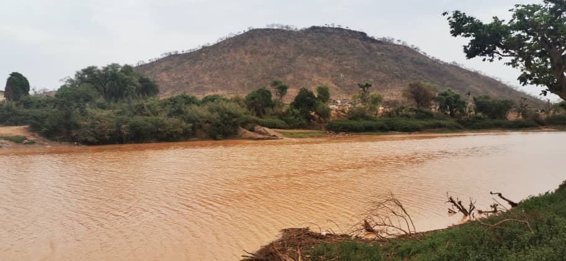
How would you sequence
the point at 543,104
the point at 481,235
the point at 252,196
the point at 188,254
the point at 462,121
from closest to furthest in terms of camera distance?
the point at 481,235 < the point at 188,254 < the point at 252,196 < the point at 462,121 < the point at 543,104

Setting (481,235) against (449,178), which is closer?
(481,235)

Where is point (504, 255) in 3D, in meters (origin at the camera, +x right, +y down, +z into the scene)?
(2.91, 1.63, 4.41)

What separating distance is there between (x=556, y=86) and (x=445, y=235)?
19.3 ft

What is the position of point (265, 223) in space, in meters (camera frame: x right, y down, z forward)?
(-0.41, 2.24, 8.11)

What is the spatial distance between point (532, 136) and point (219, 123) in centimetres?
3582

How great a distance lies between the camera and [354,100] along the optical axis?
51531mm

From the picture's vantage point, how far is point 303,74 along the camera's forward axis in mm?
78500

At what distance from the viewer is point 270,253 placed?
207 inches

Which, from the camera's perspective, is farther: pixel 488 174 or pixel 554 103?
pixel 554 103

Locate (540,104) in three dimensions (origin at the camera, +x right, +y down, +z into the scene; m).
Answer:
(59.14, -5.92, 77.38)

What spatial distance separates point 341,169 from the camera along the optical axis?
16266mm

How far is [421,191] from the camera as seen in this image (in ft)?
37.4

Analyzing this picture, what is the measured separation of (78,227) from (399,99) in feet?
211

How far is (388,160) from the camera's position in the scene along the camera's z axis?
19422 millimetres

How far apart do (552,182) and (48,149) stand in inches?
1241

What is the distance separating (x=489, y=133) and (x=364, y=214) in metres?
43.9

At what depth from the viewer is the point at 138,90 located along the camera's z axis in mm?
49938

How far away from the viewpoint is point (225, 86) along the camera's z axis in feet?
240

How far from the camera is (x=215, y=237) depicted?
7207 mm

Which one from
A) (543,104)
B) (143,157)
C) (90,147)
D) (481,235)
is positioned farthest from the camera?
(543,104)

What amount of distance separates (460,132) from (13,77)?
6237cm

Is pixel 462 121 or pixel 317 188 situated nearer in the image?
pixel 317 188
